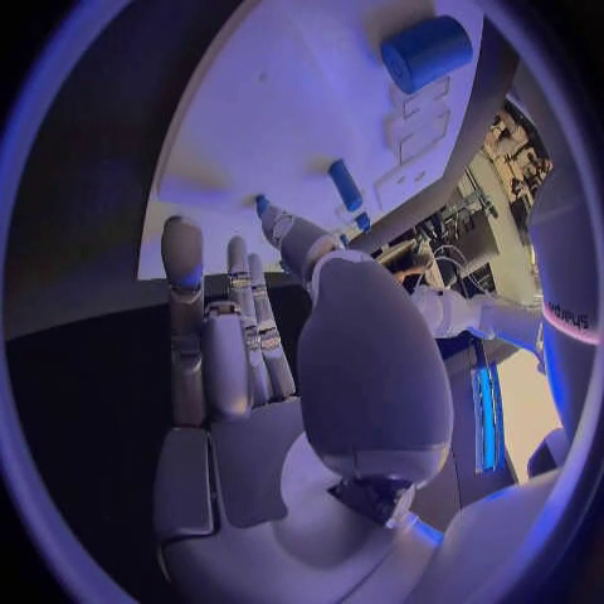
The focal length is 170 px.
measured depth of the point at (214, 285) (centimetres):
25
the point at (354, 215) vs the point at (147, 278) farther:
point at (354, 215)
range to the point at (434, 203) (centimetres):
42
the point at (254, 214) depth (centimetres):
16
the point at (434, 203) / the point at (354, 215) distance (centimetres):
43
